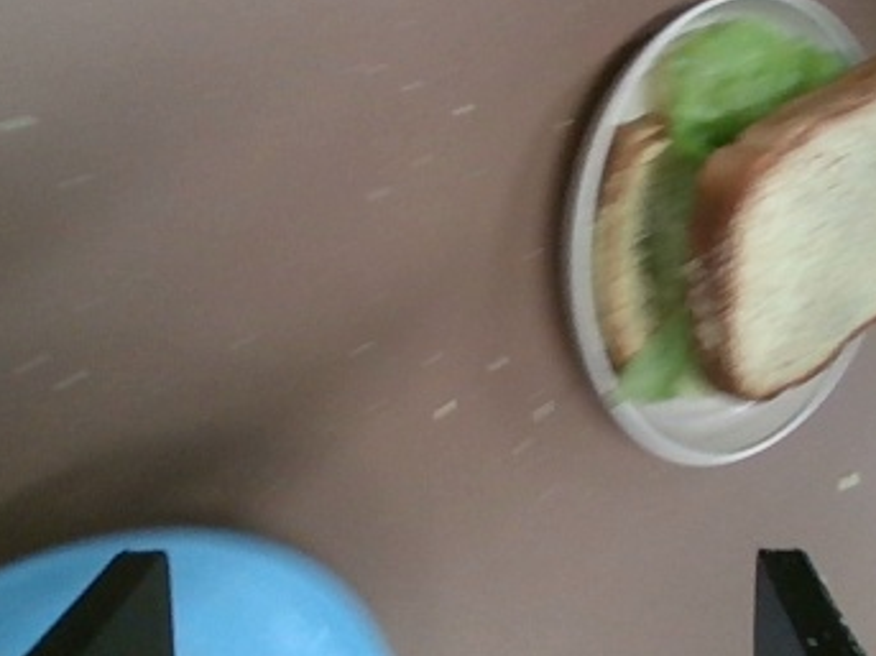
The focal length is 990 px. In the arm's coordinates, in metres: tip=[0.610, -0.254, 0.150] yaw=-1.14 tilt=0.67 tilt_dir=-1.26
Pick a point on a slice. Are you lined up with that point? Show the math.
Slice: at (803, 223)
Where the gripper would land if it went straight down: (151, 344)
Error right in the picture ~ 0.217 m
Error up in the picture ~ 0.016 m
Picture right, in the arm's axes = (cos(yaw), sin(yaw)) = (cos(-1.14), sin(-1.14)) = (0.418, -0.909)
Picture up, in the arm's axes = (-sin(yaw), cos(yaw)) = (0.909, 0.418)
Move = error right * picture right + error up * picture up = 0.217 * (0.418, -0.909) + 0.016 * (0.909, 0.418) = (0.105, -0.191) m
Goal = tip + move = (0.610, -0.254) + (0.105, -0.191) = (0.715, -0.445) m
Distance to move = sqrt(0.105**2 + (-0.191)**2) = 0.218 m
Lined up (within 0.02 m)? 0.218 >= 0.02, so no
